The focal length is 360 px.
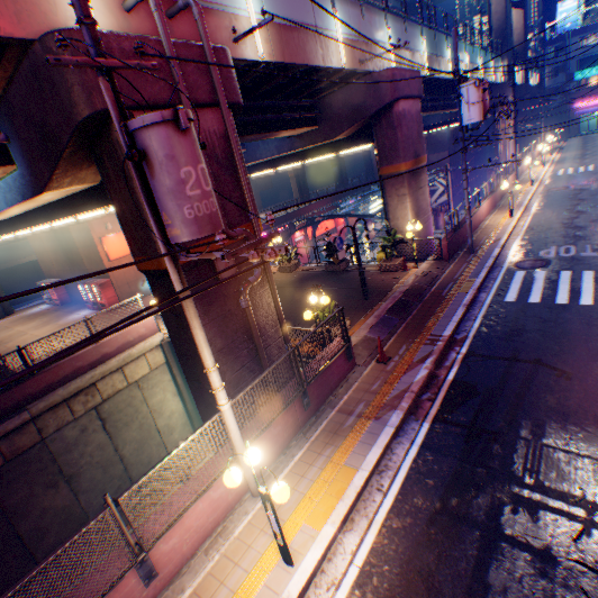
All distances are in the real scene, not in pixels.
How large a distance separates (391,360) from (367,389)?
157 cm

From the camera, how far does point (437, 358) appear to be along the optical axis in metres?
10.9

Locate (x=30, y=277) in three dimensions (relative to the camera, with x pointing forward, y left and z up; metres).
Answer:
(43.10, 32.49, 2.68)

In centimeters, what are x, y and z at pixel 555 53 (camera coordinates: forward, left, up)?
(6012, -4297, 4116)

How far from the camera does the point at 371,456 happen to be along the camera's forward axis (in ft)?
26.0

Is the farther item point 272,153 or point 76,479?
point 272,153

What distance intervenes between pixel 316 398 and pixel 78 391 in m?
10.8

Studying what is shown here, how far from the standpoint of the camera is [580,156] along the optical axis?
4050 centimetres

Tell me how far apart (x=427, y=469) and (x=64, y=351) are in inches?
283

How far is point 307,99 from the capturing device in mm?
18047

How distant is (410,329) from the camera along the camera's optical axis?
1268cm

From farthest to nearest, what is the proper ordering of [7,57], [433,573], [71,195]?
[71,195], [7,57], [433,573]

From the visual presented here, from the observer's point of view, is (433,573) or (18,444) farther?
(18,444)

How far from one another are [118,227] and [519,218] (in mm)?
26147

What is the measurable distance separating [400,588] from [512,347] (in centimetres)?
756

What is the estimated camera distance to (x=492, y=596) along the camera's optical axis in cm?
534

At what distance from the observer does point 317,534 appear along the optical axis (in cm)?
657

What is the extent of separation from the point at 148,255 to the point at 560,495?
924 centimetres

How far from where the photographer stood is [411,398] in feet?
30.7

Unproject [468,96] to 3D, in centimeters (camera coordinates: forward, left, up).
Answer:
(1500, -707, 849)

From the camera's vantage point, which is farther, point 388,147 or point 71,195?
point 388,147

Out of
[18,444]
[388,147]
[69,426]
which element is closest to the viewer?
[18,444]

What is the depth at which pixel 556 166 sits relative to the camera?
124 ft
